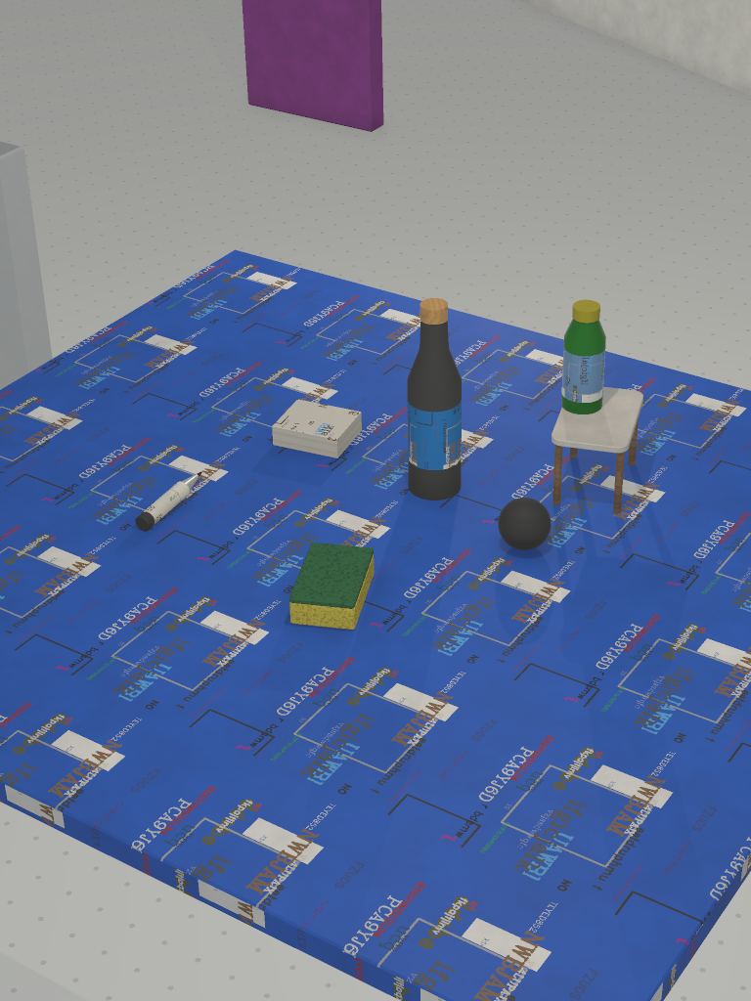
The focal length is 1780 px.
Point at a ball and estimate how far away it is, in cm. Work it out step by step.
Location: (524, 523)
Edge pixels: (506, 505), (543, 542)
Size in the image = sqrt((543 - 506)^2 + (542 - 505)^2) = 52 px
Actual size ≈ 5.5 cm
Depth = focal length * actual size / size in the image = 1780 * 5.5 / 52 = 188.3 cm
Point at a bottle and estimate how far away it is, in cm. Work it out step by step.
Location: (584, 360)
Edge pixels: (581, 414), (586, 300)
Size in the image = sqrt((586 - 581)^2 + (414 - 300)^2) = 114 px
Actual size ≈ 12.9 cm
Depth = focal length * actual size / size in the image = 1780 * 12.9 / 114 = 201.4 cm
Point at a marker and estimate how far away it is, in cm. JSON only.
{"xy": [165, 502], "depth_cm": 198.7}
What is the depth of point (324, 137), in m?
4.87
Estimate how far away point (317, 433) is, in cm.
208.7
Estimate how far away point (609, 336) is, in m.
3.85
